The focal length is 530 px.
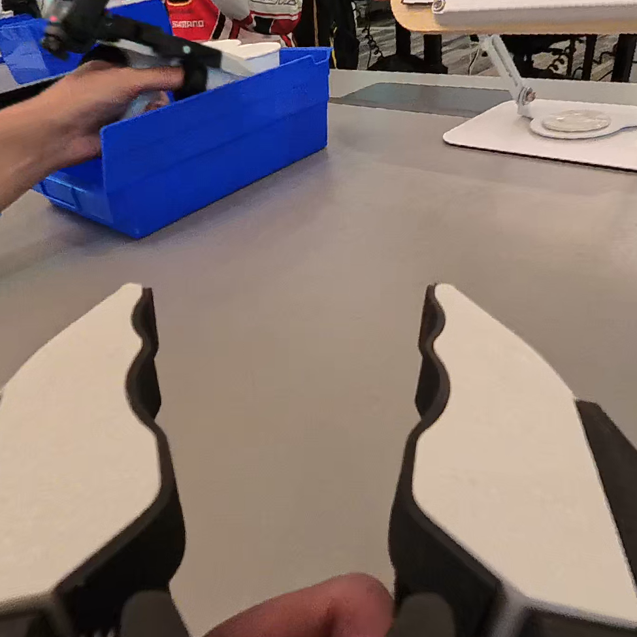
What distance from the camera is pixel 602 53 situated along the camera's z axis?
311.1 cm

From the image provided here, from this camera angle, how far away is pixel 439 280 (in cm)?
35.6

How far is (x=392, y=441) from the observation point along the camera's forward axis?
24.8 centimetres

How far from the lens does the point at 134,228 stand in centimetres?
45.8

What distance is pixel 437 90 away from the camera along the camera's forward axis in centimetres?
75.9

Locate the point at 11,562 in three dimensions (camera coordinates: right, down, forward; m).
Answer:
(-0.037, 0.030, 0.061)

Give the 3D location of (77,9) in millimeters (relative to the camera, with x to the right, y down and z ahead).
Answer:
(-189, -240, 404)

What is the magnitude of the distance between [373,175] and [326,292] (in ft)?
0.69

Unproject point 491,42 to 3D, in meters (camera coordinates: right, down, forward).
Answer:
(0.163, -0.263, 0.515)

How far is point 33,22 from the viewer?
2.998 feet

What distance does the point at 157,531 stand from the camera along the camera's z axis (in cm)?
6.8

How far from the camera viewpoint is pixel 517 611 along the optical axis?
6.1cm

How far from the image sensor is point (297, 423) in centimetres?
26.5
